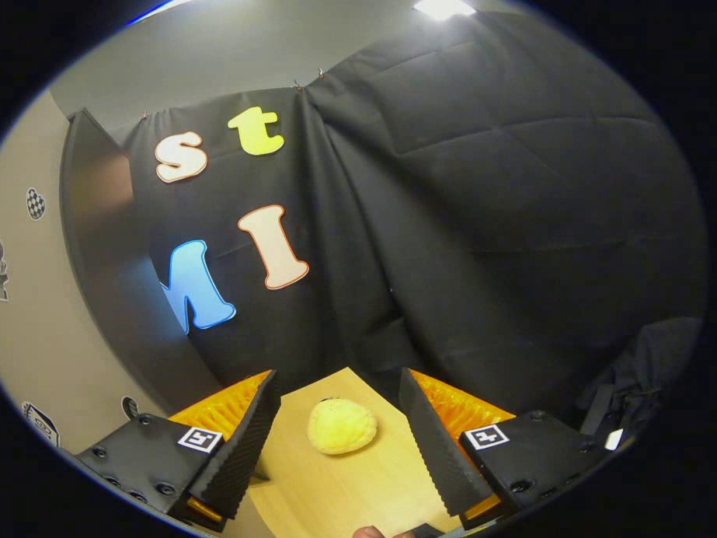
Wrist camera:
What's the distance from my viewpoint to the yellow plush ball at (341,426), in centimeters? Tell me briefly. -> About 44.2 cm from the camera.
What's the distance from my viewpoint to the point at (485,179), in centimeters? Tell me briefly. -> About 56.5 cm from the camera.
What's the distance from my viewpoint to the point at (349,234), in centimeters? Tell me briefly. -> About 84.6 cm from the camera.
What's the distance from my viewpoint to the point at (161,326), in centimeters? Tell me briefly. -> About 35.6 cm from the camera.
